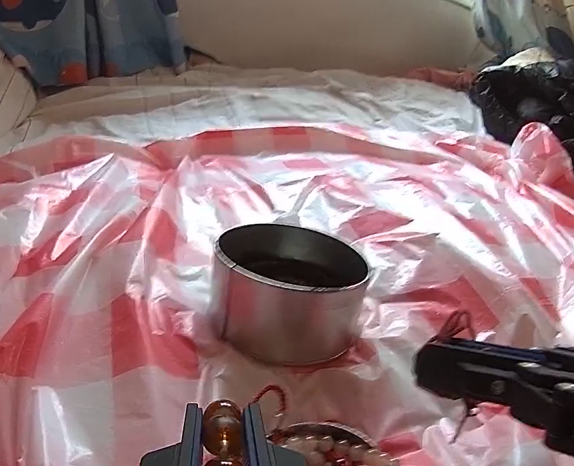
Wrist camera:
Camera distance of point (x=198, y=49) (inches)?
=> about 42.1 inches
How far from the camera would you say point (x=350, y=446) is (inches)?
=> about 6.8 inches
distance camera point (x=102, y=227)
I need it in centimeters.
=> about 29.5 centimeters
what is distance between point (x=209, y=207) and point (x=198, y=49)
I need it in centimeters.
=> about 85.2 centimeters
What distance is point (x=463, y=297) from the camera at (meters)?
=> about 0.301 meters
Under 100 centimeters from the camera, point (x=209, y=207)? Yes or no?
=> yes
